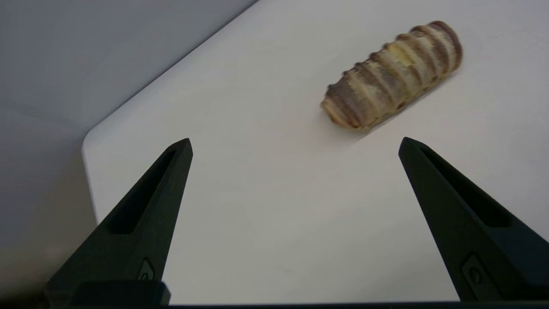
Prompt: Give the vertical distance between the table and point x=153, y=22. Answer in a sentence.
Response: It's 76mm up.

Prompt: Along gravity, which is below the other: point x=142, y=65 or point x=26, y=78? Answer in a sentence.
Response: Point x=142, y=65 is lower.

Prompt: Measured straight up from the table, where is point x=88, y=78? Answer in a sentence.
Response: It's 75mm up.

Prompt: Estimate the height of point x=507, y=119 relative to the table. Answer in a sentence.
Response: Its height is 0mm.

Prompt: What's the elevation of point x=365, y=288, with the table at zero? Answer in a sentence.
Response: Its height is 0mm.

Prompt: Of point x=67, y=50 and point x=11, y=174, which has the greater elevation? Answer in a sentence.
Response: Point x=67, y=50 is higher.

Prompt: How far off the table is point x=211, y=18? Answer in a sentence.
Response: It's 25mm up.

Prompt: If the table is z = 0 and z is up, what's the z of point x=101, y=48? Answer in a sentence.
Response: Its height is 95mm.

